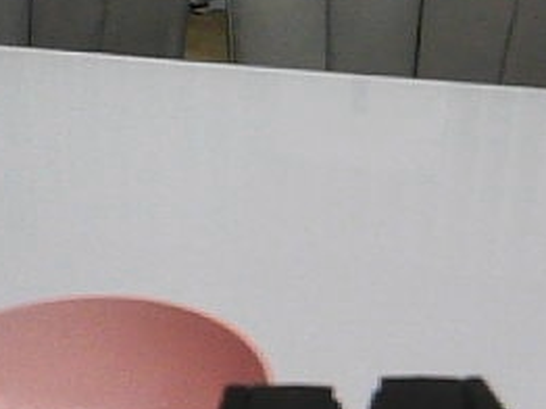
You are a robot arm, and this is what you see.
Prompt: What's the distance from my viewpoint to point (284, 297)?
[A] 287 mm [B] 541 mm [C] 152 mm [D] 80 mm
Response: B

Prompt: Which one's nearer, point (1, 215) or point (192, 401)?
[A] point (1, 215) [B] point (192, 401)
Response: B

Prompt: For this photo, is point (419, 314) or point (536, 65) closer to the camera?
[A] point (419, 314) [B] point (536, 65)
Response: A

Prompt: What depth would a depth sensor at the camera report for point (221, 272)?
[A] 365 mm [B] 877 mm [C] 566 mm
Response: C

